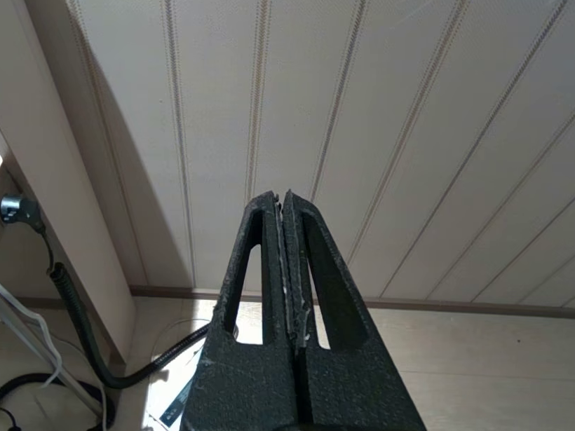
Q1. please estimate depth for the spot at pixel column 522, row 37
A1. 62.0 cm

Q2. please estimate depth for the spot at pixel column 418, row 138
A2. 76.2 cm

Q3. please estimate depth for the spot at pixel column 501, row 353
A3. 119.7 cm

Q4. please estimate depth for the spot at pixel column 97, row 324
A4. 86.9 cm

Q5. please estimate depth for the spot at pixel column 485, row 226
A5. 95.1 cm

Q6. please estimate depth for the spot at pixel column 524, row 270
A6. 108.7 cm

